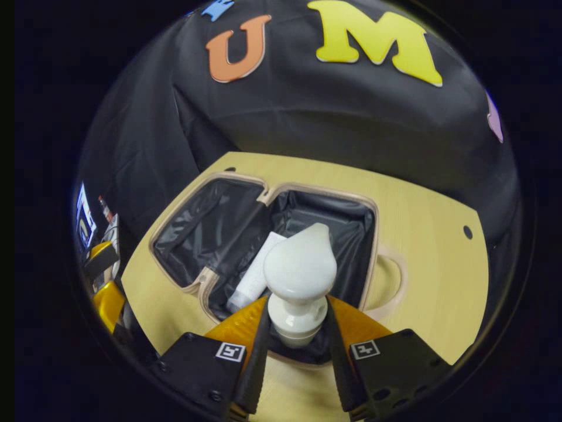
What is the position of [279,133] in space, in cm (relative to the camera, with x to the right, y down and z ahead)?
(-0.7, -26.0, 53.1)

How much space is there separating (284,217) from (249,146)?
1.056ft

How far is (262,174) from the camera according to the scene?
528mm

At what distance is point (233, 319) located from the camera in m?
0.100

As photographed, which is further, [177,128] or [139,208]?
[139,208]

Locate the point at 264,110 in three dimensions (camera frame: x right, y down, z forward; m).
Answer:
(-0.051, -0.322, 0.473)

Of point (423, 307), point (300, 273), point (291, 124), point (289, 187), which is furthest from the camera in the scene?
point (291, 124)

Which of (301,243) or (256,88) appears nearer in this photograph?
(301,243)

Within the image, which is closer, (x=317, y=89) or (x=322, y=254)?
(x=322, y=254)

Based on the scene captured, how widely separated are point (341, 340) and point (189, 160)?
695 millimetres

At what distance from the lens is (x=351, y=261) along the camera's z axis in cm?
28.4

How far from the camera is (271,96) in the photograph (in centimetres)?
43.8

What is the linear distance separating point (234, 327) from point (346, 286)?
0.702 feet

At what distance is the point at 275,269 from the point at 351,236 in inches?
10.45

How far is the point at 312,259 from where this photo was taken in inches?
3.38

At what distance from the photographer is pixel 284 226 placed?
14.68 inches

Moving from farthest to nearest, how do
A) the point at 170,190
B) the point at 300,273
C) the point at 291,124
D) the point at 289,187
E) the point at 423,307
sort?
the point at 170,190
the point at 291,124
the point at 289,187
the point at 423,307
the point at 300,273

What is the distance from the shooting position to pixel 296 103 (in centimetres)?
45.4

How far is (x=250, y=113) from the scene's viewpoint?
1.575 ft

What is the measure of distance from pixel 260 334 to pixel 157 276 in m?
0.397

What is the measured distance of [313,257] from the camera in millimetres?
87

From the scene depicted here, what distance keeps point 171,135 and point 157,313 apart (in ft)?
1.927

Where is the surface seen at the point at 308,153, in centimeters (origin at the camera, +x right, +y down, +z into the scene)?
(8.1, -20.3, 56.3)
